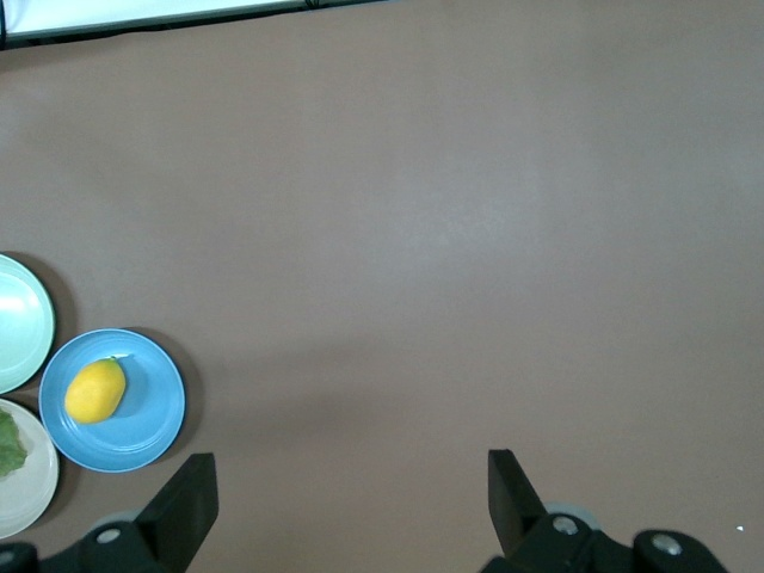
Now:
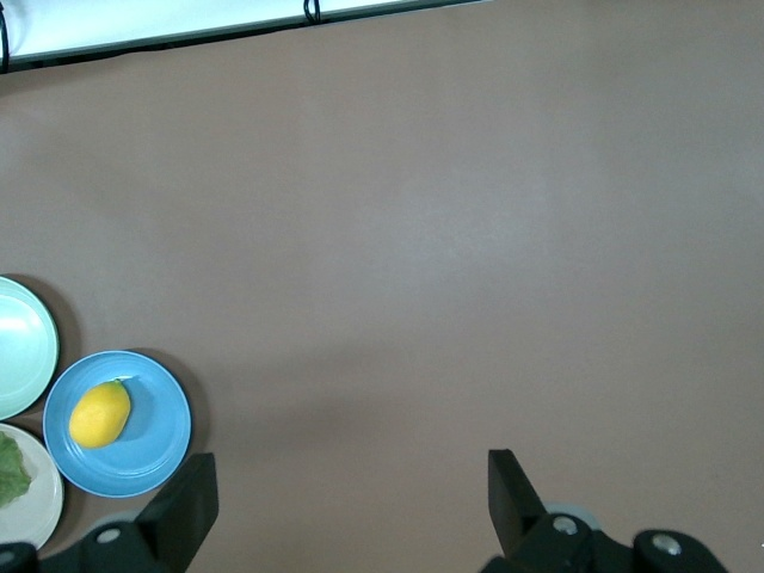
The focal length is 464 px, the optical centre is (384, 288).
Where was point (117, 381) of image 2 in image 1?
[113, 358]
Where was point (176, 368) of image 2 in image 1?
[171, 348]
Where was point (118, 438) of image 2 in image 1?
[113, 415]
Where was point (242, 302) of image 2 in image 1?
[237, 284]
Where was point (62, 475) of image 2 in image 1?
[57, 449]
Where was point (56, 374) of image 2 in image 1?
[52, 350]
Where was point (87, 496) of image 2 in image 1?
[82, 470]
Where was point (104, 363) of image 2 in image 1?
[100, 341]
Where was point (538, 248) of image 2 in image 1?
[529, 237]
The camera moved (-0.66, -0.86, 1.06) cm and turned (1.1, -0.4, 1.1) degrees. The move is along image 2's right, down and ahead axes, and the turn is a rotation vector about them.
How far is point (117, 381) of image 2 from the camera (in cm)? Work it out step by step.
In image 1: (113, 358)
Lens distortion: small
Corrected for the turn = (113, 358) rotated by (-1.1, 0.4, -1.1) degrees = (118, 372)
Disparity in y = 372 - 381 = -9 px, too small to triangulate
Depth by eye ~ 62.0 cm
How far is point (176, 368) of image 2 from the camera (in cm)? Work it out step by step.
In image 1: (171, 348)
Lens distortion: small
Corrected for the turn = (171, 348) rotated by (-1.1, 0.4, -1.1) degrees = (176, 361)
Disparity in y = 361 - 368 = -7 px, too small to triangulate
Depth by eye ~ 63.5 cm
